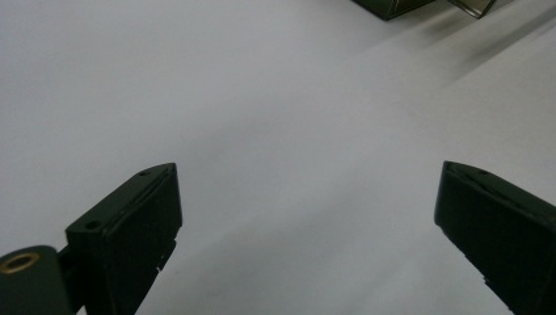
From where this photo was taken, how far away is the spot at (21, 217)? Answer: Roughly 5.4 inches from the viewpoint.
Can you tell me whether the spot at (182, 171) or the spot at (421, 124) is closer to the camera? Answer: The spot at (182, 171) is nearer.
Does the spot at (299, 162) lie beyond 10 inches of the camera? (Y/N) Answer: N
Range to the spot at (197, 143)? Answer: That's 6.5 inches.
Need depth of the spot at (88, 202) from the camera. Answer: Depth: 5.6 inches.
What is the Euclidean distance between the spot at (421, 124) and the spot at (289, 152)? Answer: About 3.4 inches.
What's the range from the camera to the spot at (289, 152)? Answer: Depth: 6.4 inches.
